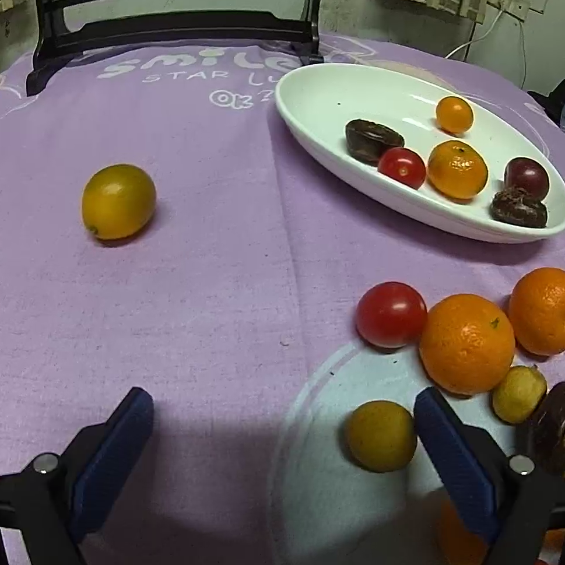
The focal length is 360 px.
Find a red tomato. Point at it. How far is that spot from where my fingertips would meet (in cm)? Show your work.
Where the fingertips would meet: at (281, 385), depth ≈ 13.1 cm
Red tomato: at (390, 309), depth ≈ 13.5 cm
Ahead = object depth - fingertip depth = 13.5 - 13.1 = 0.4 cm
Right of the fingertips ≈ 4.3 cm
Down from the fingertips ≈ -2.8 cm
Straight-line distance = √(ahead² + right² + down²) = √(0.4² + 4.3² + (-2.8)²) = 5.1 cm
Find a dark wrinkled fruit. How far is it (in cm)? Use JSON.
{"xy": [513, 204], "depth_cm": 19.7}
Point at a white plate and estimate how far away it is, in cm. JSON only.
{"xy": [319, 97], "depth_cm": 28.2}
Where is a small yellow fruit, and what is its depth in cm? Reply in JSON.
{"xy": [381, 433], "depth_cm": 10.9}
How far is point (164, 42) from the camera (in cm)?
36.7
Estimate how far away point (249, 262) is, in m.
0.171
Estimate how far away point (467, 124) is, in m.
0.281
